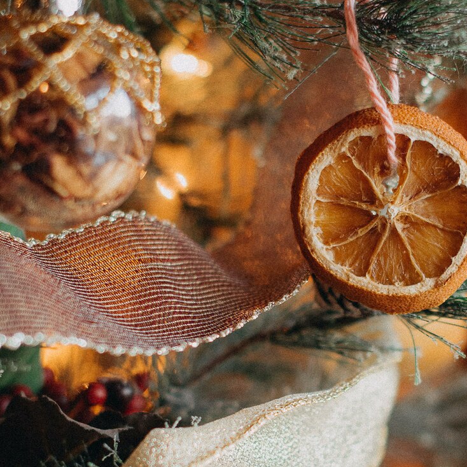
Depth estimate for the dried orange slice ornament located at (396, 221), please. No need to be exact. 29 cm
